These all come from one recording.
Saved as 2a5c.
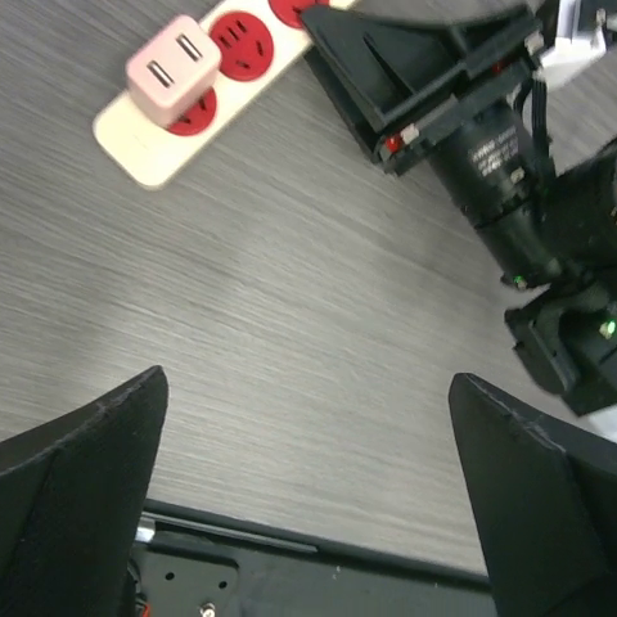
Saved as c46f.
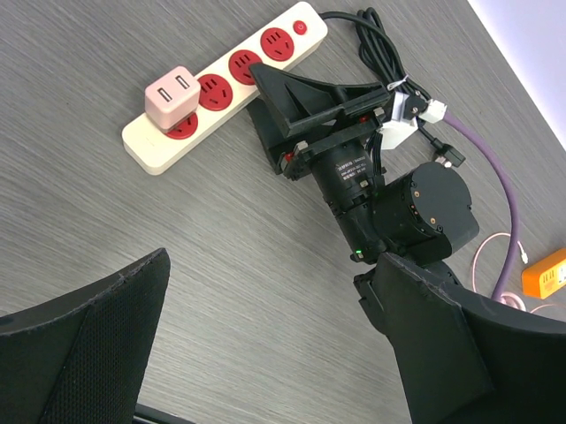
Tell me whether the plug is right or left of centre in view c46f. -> Left
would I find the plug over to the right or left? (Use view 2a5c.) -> Left
